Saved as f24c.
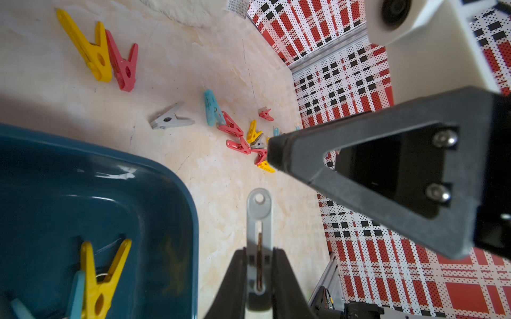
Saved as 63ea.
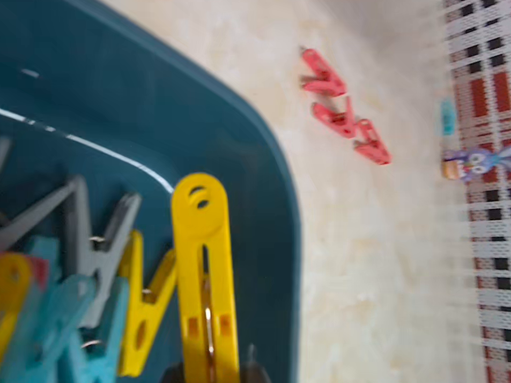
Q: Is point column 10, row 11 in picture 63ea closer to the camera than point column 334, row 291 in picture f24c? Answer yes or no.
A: Yes.
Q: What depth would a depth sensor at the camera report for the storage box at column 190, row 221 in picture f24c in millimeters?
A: 145 mm.
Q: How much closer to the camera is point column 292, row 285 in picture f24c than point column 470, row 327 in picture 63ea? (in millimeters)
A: 504 mm.
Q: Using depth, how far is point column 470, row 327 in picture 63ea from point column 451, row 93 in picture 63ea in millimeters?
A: 352 mm.
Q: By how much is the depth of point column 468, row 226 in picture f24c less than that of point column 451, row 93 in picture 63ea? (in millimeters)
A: 585 mm.
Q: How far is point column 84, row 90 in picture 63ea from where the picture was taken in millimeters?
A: 123 mm.
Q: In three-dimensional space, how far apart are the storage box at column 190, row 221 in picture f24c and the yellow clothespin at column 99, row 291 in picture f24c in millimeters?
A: 73 mm.
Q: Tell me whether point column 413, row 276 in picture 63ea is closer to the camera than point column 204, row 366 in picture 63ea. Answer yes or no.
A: No.
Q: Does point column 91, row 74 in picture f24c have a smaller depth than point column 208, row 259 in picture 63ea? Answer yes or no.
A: No.
